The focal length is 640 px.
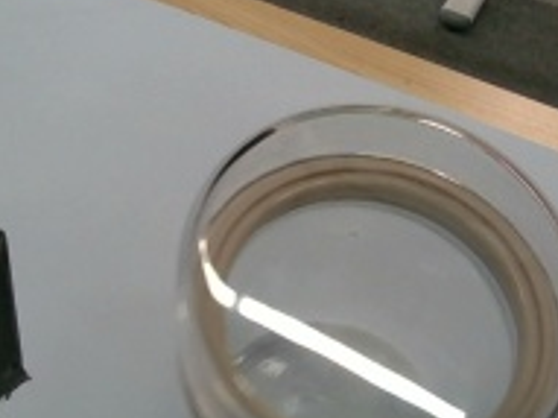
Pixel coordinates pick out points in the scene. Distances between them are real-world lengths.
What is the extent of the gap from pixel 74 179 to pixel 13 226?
31 mm

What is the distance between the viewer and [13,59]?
0.989 ft

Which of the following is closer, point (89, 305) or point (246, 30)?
point (89, 305)

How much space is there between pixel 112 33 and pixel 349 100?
123mm

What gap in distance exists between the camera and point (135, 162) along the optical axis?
269 mm

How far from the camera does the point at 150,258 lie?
24.2 cm

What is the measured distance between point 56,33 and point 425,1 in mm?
1240

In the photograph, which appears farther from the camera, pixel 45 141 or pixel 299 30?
pixel 299 30

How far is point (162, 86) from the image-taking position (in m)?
0.297

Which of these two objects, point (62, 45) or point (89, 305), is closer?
point (89, 305)

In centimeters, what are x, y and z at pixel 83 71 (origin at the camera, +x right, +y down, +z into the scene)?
(-9.3, -6.5, 29.9)

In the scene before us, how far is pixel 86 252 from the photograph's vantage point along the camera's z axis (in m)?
0.242

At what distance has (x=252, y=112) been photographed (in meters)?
0.289

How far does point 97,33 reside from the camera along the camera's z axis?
0.315m

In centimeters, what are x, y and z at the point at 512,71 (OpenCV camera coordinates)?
(47.4, -27.9, 130.3)

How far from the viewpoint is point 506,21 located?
1393 millimetres

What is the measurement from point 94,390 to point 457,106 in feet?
0.671

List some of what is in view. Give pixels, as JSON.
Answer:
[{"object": "clear glass mug", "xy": [381, 337]}]
